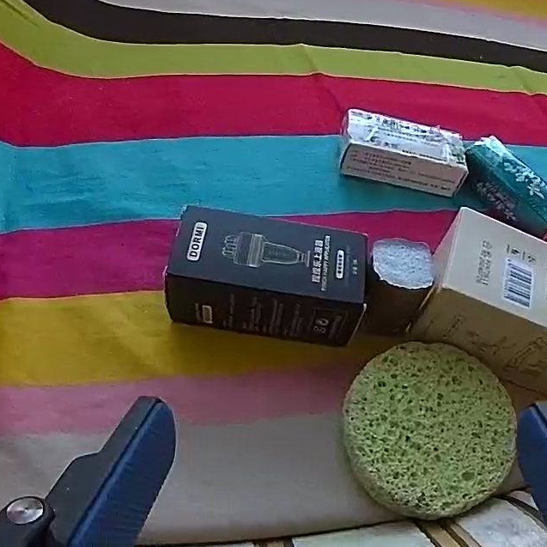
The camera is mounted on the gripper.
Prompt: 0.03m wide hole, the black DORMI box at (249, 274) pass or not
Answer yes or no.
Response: No.

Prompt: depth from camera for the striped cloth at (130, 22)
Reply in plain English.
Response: Roughly 0.349m.

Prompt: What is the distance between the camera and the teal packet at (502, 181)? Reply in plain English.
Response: Depth: 0.298m.

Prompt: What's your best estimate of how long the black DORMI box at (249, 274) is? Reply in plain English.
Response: It's about 0.080m long.

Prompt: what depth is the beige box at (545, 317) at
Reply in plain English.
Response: 0.213m, roughly.

